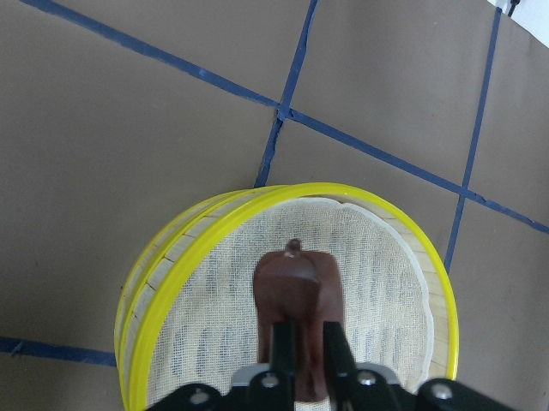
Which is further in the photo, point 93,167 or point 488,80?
point 488,80

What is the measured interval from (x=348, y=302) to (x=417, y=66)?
0.915 ft

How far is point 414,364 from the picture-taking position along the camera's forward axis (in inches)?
12.35

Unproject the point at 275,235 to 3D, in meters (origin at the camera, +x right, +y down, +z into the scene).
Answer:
(-0.004, 0.021, 0.272)

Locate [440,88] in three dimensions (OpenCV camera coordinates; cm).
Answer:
(17.8, -13.1, 44.8)

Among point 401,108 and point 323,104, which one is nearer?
point 323,104

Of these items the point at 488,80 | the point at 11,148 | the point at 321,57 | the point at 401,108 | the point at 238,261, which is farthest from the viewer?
the point at 488,80

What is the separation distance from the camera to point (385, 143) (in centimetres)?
42.1

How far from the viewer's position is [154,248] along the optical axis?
286 millimetres

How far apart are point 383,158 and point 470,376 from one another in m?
0.29

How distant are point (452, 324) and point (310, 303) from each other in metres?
0.20

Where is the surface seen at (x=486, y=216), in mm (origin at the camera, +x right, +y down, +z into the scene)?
(247, 13, 483)

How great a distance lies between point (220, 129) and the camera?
13.72 inches

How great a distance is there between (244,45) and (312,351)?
0.29 m

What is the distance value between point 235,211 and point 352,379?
13.7cm

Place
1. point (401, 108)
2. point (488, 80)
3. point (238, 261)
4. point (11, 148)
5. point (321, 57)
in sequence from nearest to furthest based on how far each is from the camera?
point (238, 261), point (11, 148), point (321, 57), point (401, 108), point (488, 80)

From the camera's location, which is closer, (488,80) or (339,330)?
(339,330)

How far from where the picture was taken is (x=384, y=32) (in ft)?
1.36

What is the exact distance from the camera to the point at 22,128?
290mm

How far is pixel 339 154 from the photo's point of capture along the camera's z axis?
39.9cm

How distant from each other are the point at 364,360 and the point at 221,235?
0.16 metres

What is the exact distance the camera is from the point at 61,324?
30.3 cm

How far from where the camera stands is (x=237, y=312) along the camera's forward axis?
267mm
